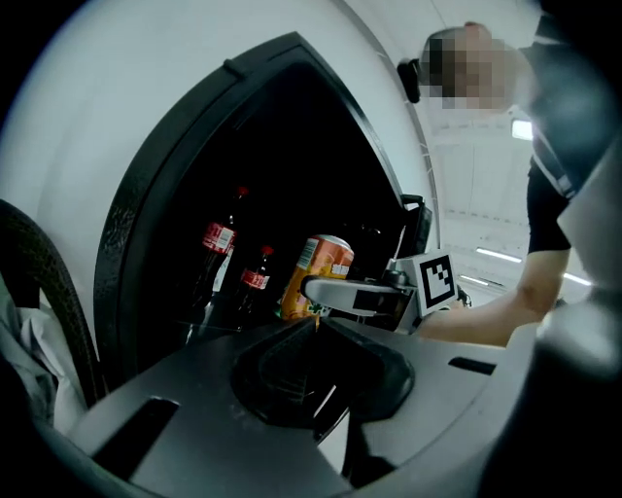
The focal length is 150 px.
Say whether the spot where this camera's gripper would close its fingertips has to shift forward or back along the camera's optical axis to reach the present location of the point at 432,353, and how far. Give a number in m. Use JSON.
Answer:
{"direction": "back", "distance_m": 0.065}

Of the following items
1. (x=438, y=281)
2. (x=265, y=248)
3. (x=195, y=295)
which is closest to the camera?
(x=438, y=281)

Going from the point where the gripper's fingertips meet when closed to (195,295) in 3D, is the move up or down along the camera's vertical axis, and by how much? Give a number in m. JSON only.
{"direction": "down", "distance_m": 0.031}

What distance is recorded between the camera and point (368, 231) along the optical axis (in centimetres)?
28.7

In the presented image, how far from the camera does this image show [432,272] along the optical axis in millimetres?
133

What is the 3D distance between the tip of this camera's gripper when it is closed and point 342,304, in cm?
3.2

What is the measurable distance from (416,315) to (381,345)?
109mm

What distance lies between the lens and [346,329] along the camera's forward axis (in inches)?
3.30

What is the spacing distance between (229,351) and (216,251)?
0.205m

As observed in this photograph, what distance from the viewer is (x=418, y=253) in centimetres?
26.1

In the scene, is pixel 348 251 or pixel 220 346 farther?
pixel 348 251

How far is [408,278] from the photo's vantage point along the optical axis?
14.7cm

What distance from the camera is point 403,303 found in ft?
0.451

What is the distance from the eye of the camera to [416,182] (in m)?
1.396

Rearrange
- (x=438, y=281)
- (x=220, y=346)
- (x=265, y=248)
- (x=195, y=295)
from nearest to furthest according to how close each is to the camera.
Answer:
1. (x=220, y=346)
2. (x=438, y=281)
3. (x=195, y=295)
4. (x=265, y=248)

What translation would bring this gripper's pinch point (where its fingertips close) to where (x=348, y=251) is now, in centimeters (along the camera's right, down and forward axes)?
(3.4, -4.9, 6.2)

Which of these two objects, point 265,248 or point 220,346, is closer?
point 220,346

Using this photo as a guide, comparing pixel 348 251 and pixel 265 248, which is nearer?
pixel 348 251

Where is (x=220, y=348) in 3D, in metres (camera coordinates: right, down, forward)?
(-0.045, 0.048, 0.055)

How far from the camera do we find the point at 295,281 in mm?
166

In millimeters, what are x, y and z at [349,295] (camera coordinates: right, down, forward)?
(34, 45, 134)

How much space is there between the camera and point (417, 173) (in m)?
1.390

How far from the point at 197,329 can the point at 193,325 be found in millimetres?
17

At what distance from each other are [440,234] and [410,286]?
4157 millimetres

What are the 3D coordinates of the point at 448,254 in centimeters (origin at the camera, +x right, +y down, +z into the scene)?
(16.0, 0.8, 13.7)

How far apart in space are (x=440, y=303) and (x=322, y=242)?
154 mm

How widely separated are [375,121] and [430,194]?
188.9 centimetres
